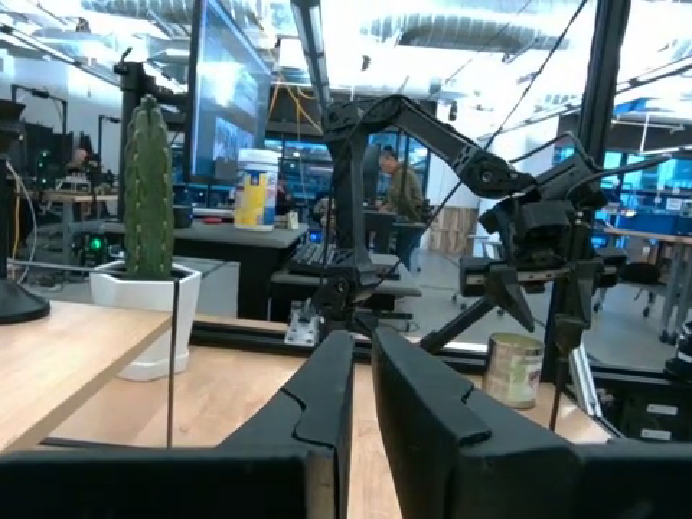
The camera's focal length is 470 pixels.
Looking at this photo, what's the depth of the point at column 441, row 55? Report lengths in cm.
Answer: 470.1 cm
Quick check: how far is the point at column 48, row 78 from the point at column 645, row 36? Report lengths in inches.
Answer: 214.1 in
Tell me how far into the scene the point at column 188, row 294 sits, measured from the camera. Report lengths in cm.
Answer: 62.2 cm
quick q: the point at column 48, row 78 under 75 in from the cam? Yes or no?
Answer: no
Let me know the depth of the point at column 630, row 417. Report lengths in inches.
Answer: 30.9 in
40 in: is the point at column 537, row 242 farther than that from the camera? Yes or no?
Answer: no
